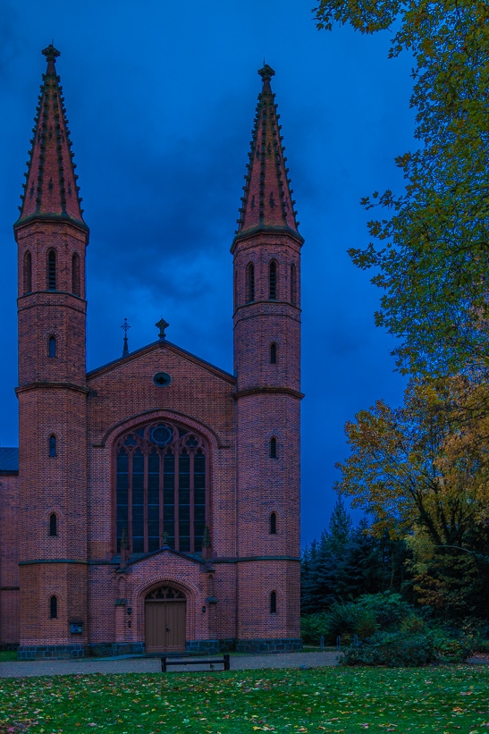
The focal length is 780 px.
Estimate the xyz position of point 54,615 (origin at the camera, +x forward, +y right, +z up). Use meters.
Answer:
(28.89, -7.11, -9.32)

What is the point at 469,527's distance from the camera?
31378 millimetres

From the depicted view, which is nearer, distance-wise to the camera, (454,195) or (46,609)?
(454,195)

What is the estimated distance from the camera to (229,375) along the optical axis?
32.7 metres

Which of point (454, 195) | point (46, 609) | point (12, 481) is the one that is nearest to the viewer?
point (454, 195)

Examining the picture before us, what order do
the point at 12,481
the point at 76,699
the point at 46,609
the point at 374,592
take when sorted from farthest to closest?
the point at 374,592 → the point at 12,481 → the point at 46,609 → the point at 76,699

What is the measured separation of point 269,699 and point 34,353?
1952 cm

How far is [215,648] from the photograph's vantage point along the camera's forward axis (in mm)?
29466

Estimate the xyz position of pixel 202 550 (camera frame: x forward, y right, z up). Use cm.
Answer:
(3092, -168, -730)

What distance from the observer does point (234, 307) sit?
33.7m

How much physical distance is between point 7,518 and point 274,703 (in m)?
22.5

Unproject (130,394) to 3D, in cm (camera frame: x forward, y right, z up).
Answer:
(3216, -474, -115)

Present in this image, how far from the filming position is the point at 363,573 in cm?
4068

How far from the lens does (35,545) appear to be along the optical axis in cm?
2927

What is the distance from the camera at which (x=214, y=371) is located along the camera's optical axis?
3273 centimetres

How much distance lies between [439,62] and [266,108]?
27.3 meters

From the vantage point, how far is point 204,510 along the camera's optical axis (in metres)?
31.6

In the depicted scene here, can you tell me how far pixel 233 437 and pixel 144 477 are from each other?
4011 millimetres

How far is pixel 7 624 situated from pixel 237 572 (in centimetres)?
1045

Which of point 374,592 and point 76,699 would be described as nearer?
point 76,699

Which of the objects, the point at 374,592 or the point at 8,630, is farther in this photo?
the point at 374,592

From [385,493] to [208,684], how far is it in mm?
18610

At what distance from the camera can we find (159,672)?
21576mm
